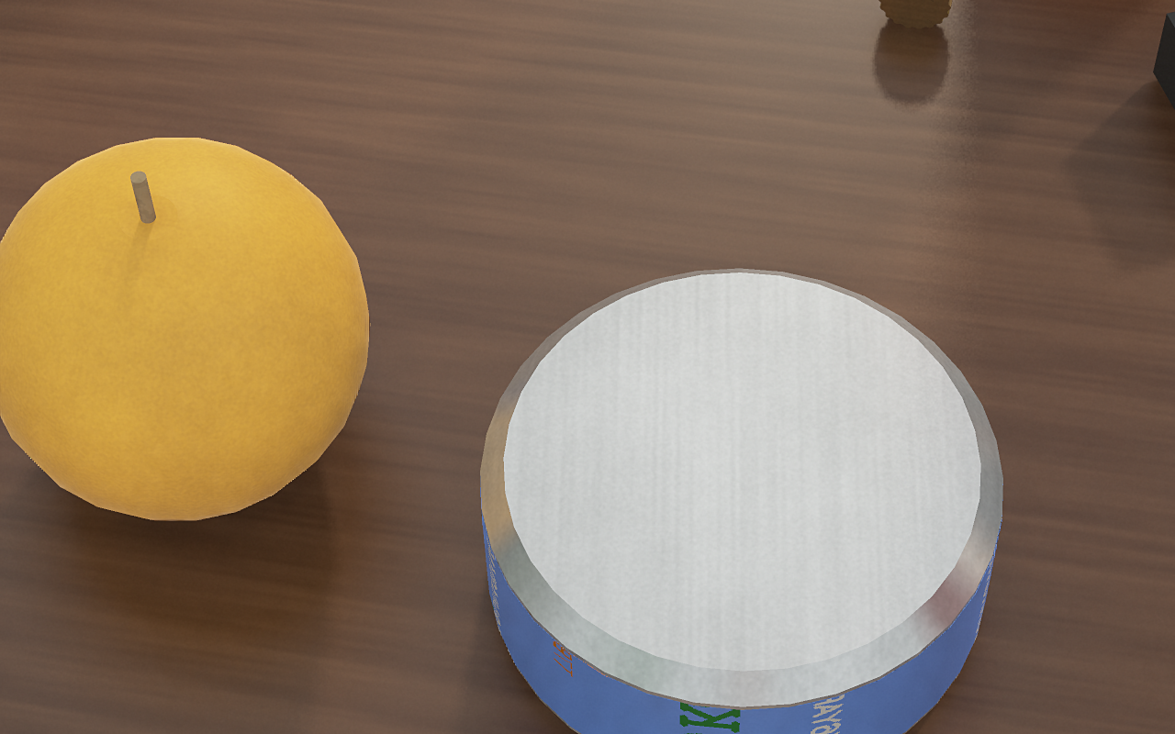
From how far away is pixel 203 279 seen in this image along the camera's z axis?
1.366 ft

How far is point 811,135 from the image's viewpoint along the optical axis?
0.508 meters

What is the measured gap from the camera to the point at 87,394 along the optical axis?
416 millimetres

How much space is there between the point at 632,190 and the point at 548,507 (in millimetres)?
101

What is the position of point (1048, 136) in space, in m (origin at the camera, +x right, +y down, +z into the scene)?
(0.089, -0.045, 0.506)

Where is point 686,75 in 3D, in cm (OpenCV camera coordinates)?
(2.0, -5.8, 51.7)

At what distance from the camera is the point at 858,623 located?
0.404 m

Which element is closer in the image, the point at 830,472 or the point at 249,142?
the point at 830,472

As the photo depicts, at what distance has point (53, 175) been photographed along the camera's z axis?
1.659ft

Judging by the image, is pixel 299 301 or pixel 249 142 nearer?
pixel 299 301

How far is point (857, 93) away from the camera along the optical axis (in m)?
0.514

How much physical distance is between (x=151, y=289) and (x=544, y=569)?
0.077 meters

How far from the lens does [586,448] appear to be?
42.4cm

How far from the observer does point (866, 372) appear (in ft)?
1.416

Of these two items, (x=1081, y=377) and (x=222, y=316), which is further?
(x=1081, y=377)

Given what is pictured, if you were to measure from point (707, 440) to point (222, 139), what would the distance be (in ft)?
0.450

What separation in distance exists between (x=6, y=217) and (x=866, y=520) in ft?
0.606

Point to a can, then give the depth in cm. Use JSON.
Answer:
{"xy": [739, 512], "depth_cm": 41.6}
